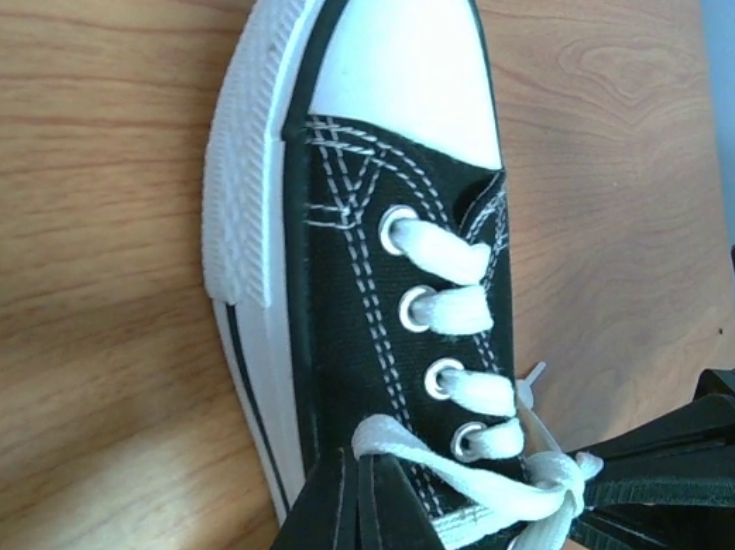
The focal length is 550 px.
What distance separates point (617, 254) from the camera? -> 0.303 m
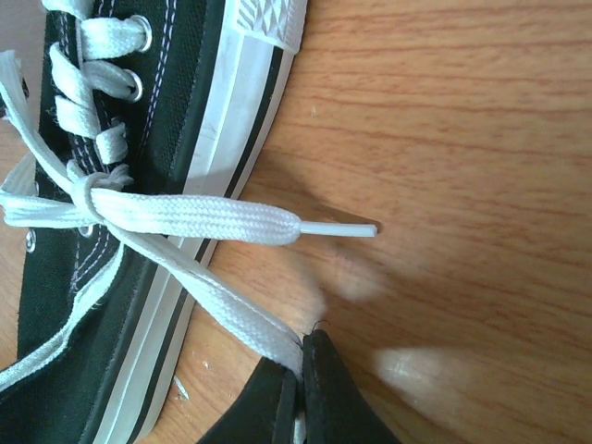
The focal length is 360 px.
What distance separates point (542, 52) from the camera? -> 0.067 m
